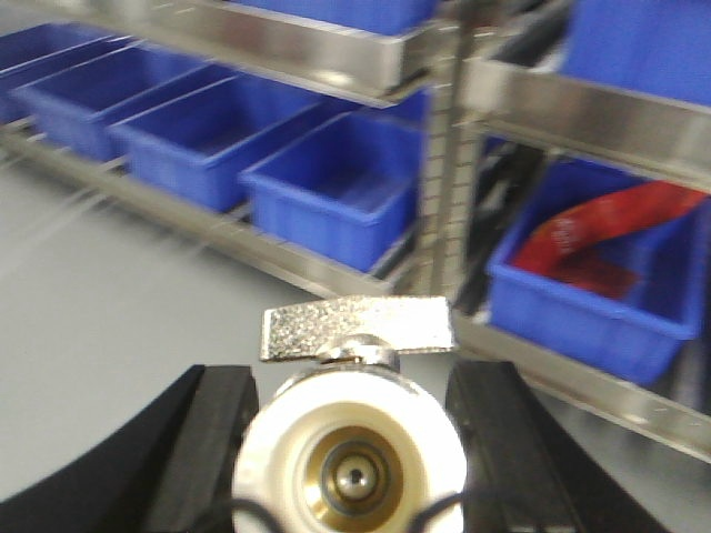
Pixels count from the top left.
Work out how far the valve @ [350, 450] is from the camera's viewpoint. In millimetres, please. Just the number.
120

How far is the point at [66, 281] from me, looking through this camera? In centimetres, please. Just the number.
166.5

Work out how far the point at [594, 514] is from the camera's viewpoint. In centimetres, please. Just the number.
7.8

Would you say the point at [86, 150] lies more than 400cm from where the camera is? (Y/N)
N

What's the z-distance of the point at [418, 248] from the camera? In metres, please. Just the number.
1.158

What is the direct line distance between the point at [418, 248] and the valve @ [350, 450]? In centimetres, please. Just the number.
105.1

